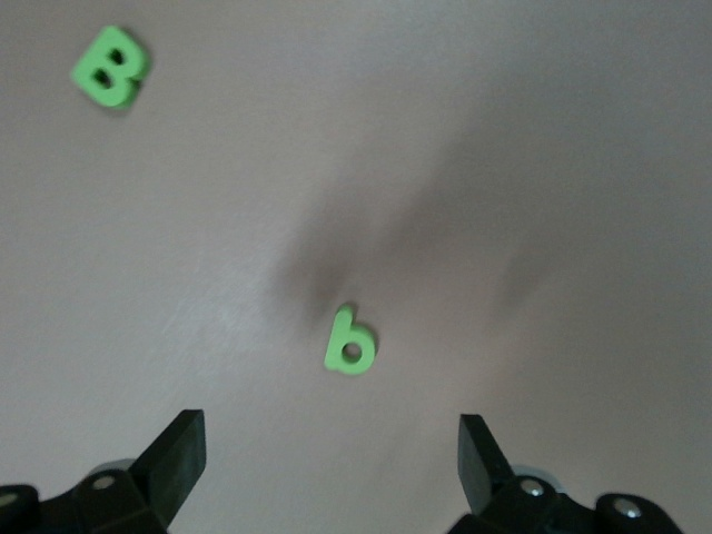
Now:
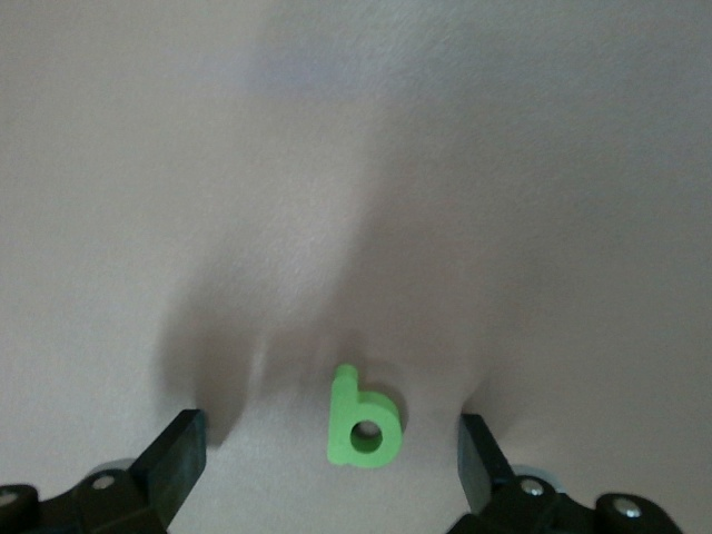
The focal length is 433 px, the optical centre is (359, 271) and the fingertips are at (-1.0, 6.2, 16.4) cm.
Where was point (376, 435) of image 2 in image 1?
[358, 355]
